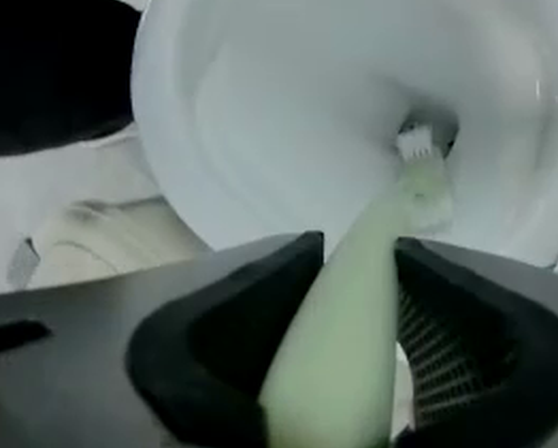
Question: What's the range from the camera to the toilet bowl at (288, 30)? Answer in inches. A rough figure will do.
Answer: 12 inches

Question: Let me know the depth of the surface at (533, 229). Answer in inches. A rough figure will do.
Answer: 8 inches

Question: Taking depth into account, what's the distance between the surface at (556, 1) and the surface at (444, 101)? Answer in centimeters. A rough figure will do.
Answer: 20 centimeters

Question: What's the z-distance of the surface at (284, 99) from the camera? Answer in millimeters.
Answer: 335 millimeters

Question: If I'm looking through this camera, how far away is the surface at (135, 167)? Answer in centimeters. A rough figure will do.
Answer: 71 centimeters

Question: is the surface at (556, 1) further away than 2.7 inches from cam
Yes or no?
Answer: yes

